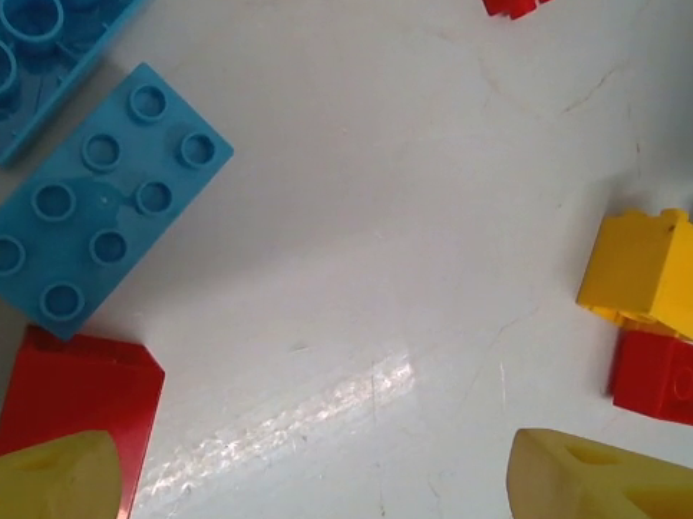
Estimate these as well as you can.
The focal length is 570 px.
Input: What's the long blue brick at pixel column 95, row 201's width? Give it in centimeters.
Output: 3.0 cm.
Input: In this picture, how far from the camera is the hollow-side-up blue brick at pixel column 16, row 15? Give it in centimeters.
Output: 12.5 cm.
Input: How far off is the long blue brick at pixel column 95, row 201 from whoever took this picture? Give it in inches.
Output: 5.2 in.
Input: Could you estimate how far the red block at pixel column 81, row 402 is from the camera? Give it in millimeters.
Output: 122 mm.
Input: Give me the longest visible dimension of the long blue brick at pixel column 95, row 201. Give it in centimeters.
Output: 6.3 cm.
